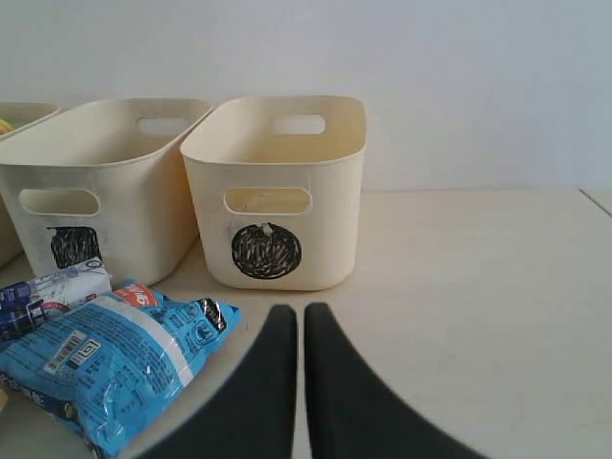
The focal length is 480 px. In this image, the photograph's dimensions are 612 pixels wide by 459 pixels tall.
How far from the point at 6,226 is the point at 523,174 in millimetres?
653

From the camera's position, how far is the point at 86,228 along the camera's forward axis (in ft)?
1.501

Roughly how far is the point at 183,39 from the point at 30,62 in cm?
20.4

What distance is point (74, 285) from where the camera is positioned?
412 millimetres

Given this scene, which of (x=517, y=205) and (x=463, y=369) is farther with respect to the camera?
(x=517, y=205)

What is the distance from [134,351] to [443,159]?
1.588 ft

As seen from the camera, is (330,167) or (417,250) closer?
(330,167)

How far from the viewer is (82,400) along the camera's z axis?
0.320 meters

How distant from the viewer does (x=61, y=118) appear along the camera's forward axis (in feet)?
1.874

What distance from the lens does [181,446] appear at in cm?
6.3

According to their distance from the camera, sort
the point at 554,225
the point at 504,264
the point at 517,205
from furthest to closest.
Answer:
the point at 517,205
the point at 554,225
the point at 504,264

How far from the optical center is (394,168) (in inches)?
26.70

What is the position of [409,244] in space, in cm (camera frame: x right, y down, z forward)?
(12.1, 1.7, 56.9)

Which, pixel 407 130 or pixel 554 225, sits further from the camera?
pixel 407 130

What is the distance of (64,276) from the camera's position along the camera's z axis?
424 millimetres

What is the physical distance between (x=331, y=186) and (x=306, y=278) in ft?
0.346

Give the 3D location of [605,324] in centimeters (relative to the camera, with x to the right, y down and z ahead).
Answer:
(26.4, 8.4, 43.6)

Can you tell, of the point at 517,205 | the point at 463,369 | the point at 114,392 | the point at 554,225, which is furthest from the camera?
the point at 517,205

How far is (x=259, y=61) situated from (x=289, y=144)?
113 millimetres

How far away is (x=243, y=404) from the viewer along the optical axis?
0.247 ft

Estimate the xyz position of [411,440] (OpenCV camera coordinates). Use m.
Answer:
(0.014, 0.027, 0.065)

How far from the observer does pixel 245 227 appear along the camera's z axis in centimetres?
45.1

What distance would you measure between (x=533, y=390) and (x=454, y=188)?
14.34 inches
